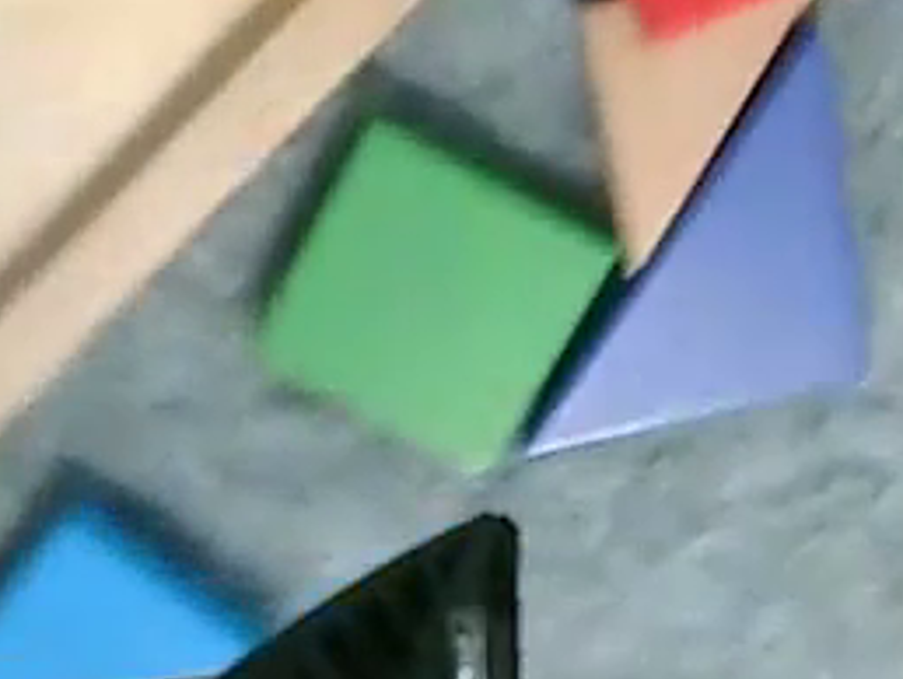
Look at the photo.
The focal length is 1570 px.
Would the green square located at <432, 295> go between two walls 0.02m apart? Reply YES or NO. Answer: NO
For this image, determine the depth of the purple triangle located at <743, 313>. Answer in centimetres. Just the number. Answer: 21
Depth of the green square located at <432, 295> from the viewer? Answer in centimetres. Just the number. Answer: 20
